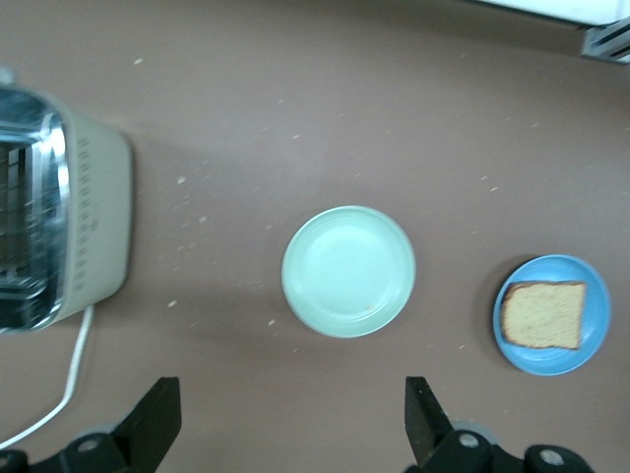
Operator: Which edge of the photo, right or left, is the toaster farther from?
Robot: Right.
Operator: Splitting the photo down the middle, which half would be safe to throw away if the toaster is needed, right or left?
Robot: Right.
